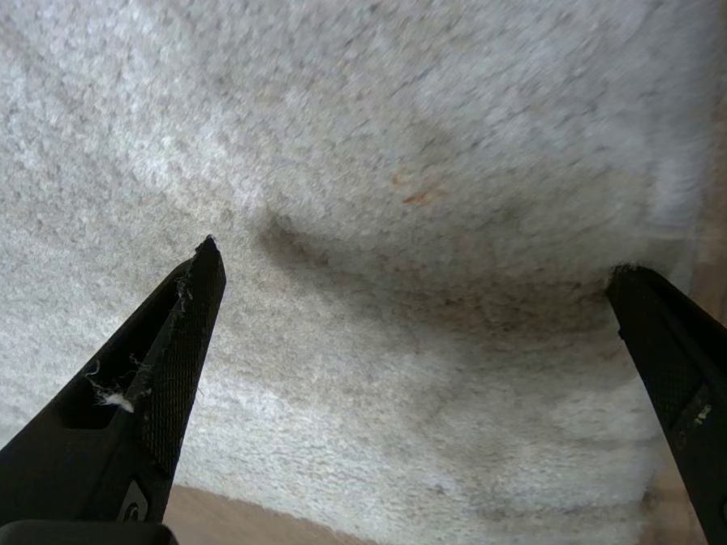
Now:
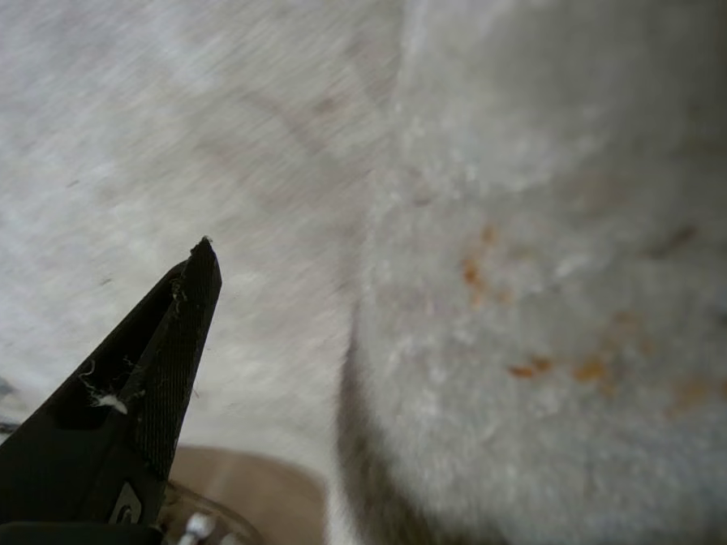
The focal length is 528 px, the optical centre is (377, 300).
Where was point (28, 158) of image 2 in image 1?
out of view
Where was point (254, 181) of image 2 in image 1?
out of view
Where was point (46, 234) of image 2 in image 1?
out of view
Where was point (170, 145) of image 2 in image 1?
out of view
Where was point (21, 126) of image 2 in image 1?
out of view
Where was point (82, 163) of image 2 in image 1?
out of view
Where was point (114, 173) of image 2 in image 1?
out of view
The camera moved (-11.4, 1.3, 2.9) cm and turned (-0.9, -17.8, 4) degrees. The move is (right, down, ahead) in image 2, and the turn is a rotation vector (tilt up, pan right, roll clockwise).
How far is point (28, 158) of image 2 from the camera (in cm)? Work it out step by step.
Match in image 1: out of view, so can't triangulate
Estimated depth ~ 24.5 cm
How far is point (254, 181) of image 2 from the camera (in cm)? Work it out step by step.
Match in image 1: out of view, so can't triangulate
Estimated depth ~ 20.3 cm
